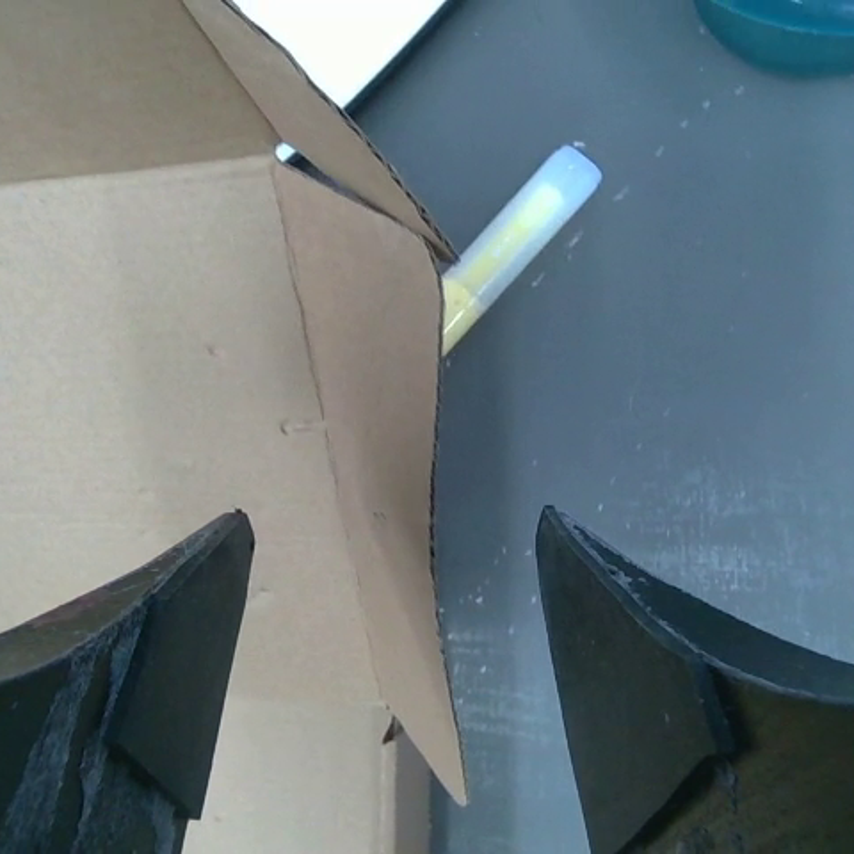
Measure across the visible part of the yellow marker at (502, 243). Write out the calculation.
Actual size ~ 2.2 cm
Endpoints: (486, 229), (526, 265)
Size in the image = sqrt((526 - 486)**2 + (265 - 229)**2) = 54 px
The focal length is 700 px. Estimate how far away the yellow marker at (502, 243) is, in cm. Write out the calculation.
Distance = focal length * actual size / size in the image = 700 * 2.2 / 54 = 28.5 cm
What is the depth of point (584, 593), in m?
0.113
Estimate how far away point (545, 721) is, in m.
0.287
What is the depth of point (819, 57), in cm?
27.1
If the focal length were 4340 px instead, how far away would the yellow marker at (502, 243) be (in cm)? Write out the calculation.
Distance = focal length * actual size / size in the image = 4340 * 2.2 / 54 = 176.8 cm
